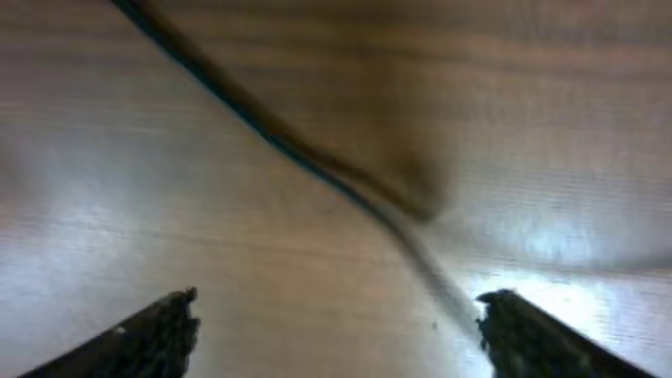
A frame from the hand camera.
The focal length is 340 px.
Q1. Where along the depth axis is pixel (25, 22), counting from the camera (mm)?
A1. approximately 127 mm

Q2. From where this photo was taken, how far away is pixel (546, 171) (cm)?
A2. approximately 11.4 cm

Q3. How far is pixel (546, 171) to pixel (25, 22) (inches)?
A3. approximately 7.7 in

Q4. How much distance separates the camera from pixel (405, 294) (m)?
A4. approximately 0.137 m

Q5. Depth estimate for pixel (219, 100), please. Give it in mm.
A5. approximately 124 mm

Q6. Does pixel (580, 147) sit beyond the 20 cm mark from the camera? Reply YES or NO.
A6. NO

